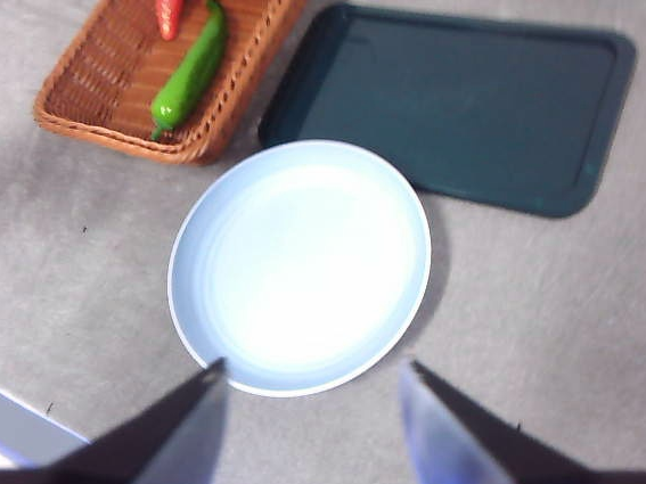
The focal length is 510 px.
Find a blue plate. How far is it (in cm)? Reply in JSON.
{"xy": [301, 268], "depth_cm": 39.4}
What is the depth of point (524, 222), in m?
0.36
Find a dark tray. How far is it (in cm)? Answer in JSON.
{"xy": [457, 105], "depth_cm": 40.4}
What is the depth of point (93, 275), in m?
0.45
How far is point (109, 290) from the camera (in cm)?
43.5
